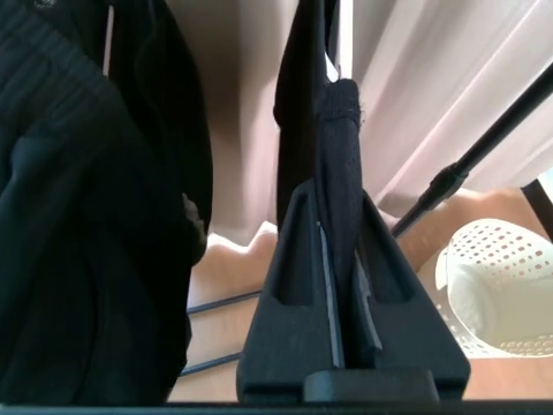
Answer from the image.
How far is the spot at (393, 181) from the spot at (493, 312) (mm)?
567 mm
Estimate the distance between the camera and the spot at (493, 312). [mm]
1167 mm
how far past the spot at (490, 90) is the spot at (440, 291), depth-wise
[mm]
191 mm
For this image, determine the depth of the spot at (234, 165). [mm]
784 mm
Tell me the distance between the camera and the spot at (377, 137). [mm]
839 mm
